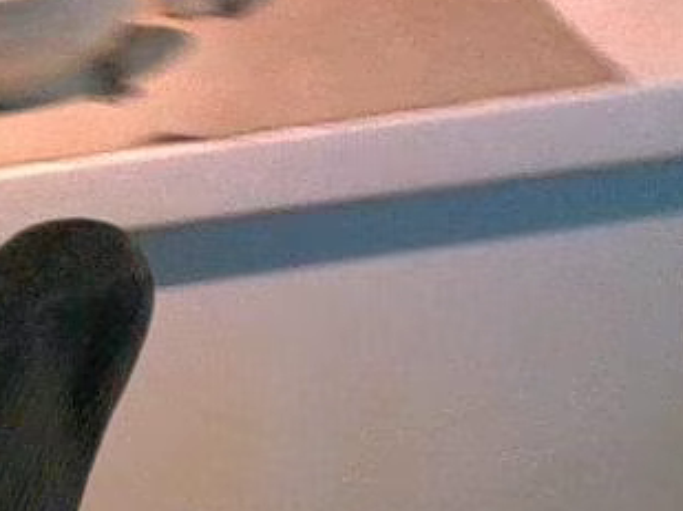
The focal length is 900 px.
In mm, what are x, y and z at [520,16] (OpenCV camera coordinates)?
(97, -129, 475)

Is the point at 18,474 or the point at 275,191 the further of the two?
the point at 275,191

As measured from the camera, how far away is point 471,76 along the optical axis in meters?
0.397

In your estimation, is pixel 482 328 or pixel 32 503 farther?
pixel 482 328

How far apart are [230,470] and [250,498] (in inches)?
0.82

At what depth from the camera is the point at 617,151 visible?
361mm

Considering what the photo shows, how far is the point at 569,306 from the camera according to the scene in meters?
0.405

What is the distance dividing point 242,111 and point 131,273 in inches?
12.21

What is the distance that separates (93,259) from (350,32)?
418 millimetres

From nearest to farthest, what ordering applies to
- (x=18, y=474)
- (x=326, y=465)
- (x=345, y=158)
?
(x=18, y=474)
(x=345, y=158)
(x=326, y=465)

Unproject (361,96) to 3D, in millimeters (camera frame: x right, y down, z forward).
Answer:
(9, -71, 394)

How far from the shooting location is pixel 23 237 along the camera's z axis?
0.090 m

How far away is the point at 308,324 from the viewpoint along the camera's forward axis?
408 mm

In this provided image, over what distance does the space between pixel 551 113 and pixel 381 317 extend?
11.8 cm

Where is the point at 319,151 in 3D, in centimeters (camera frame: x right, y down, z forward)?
(-0.8, -4.2, 35.9)

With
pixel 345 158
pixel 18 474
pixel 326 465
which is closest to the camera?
pixel 18 474

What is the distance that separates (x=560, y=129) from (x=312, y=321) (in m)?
0.138

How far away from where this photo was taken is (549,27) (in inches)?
17.63

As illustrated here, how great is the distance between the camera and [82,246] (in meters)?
0.092

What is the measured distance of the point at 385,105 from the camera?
381 millimetres

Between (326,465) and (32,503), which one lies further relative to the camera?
(326,465)

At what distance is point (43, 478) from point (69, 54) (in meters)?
0.399

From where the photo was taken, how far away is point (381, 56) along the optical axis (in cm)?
44.3
